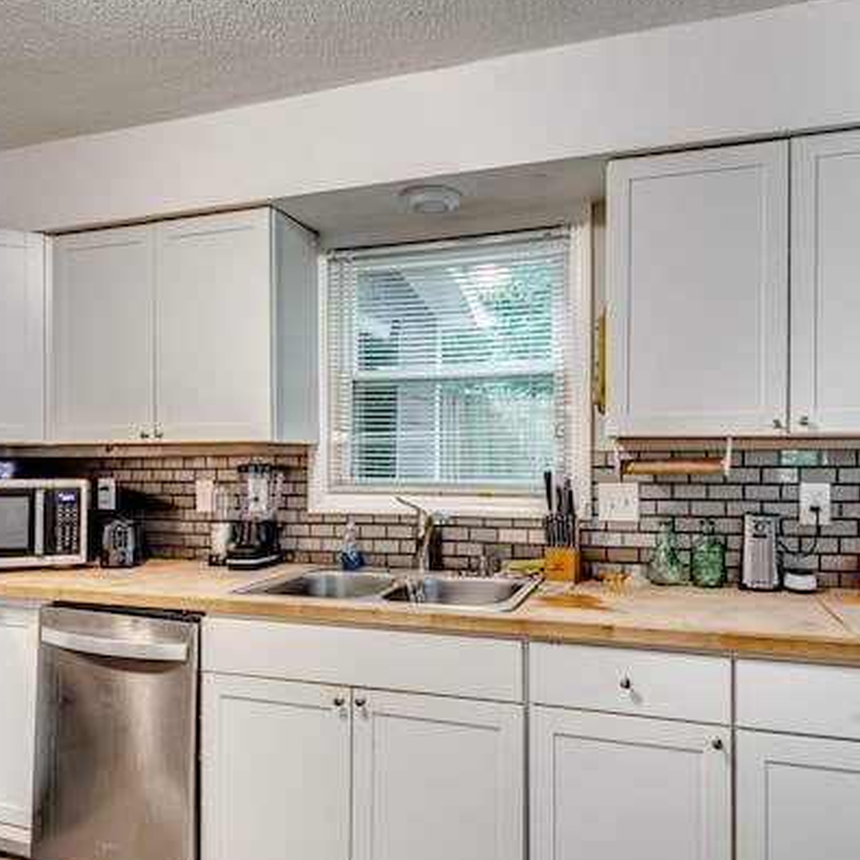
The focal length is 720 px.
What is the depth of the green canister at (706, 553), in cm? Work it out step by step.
Edge pixels: (708, 518), (708, 587)
Real size ~ 21.0 cm
Apparent size = 587 - 518 = 69 px
Distance from the camera = focal length * real size / apparent size = 720 * 21.0 / 69 = 219.1 cm
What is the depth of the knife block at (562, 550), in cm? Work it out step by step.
Edge pixels: (562, 518), (561, 583)
Real size ~ 20.3 cm
Apparent size = sqrt((562 - 561)**2 + (583 - 518)**2) = 65 px
Distance from the camera = focal length * real size / apparent size = 720 * 20.3 / 65 = 224.9 cm
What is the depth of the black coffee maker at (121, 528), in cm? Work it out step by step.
Edge pixels: (113, 478), (120, 567)
Real size ~ 32.7 cm
Apparent size = sqrt((120 - 113)**2 + (567 - 478)**2) = 89 px
Distance from the camera = focal length * real size / apparent size = 720 * 32.7 / 89 = 264.5 cm
